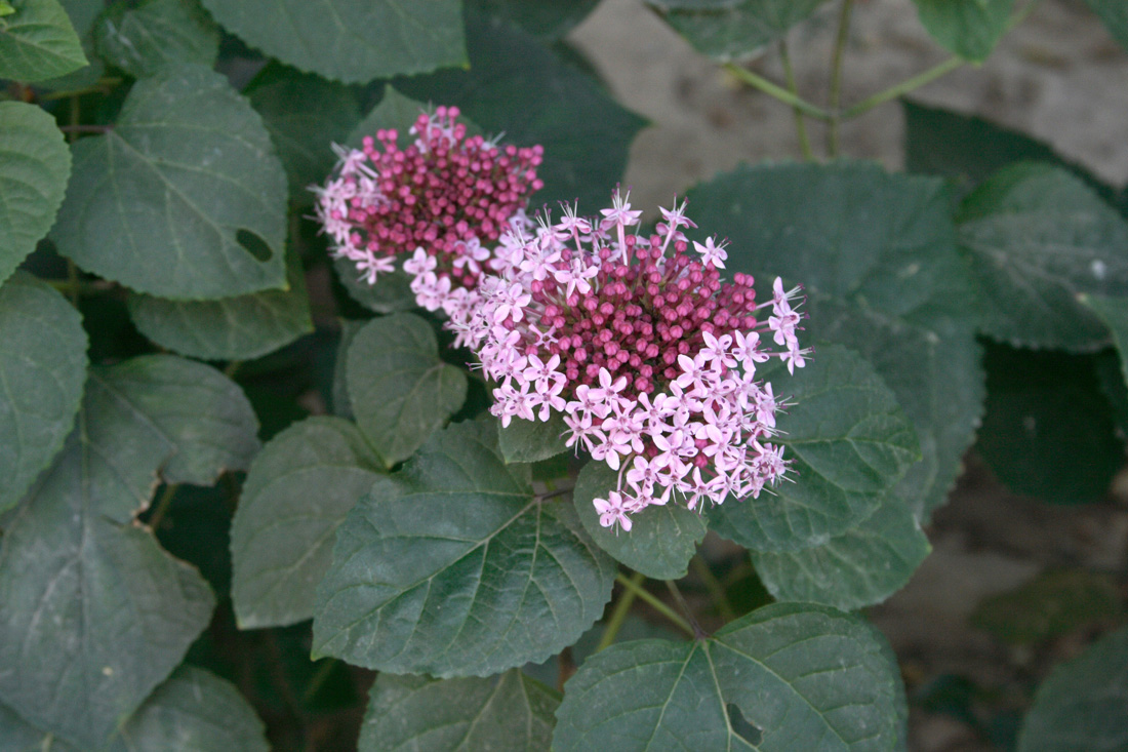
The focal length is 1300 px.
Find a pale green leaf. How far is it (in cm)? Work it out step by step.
Pixel: (458, 568)
Opposite edges: (318, 595), (594, 543)
Apparent size = sqrt((594 - 318)^2 + (595 - 543)^2) = 281 px
Actual size ≈ 7.9 cm
Depth = focal length * actual size / apparent size = 1300 * 7.9 / 281 = 36.5 cm
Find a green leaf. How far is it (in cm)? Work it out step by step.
Pixel: (867, 287)
Opposite edges: (771, 165), (971, 436)
Apparent size = sqrt((971 - 771)^2 + (436 - 165)^2) = 337 px
Actual size ≈ 12.4 cm
Depth = focal length * actual size / apparent size = 1300 * 12.4 / 337 = 47.8 cm
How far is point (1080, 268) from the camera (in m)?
0.520
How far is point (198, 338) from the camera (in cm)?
43.3
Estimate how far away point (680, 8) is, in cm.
51.7
